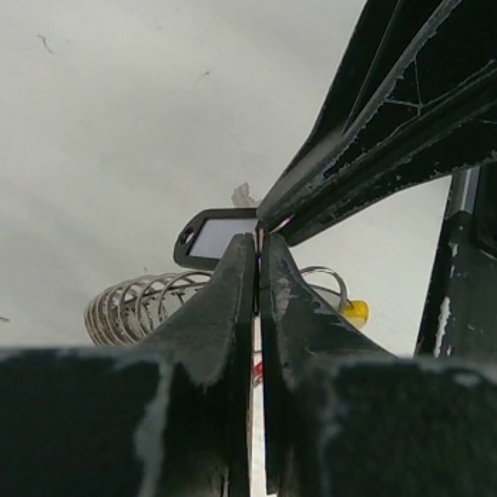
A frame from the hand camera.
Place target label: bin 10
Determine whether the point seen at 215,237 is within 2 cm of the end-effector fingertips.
no
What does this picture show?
Your dark, scuffed gripper is over a pale surface, with a black-framed tag at its tips and a metal wire coil behind its fingers.
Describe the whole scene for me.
Dark, worn gripper fingers fill much of the view and come together near the middle, above a pale surface. A tag with a black frame and a light panel is at their tips, and a coil of metal wire is partly hidden behind them. A small yellow piece and a bit of red also show around the fingers.
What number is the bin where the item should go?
Bin 10
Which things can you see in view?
I can see dark gripper parts, a black-framed tag, a metal wire coil, a yellow piece, a bit of red and a pale surface.
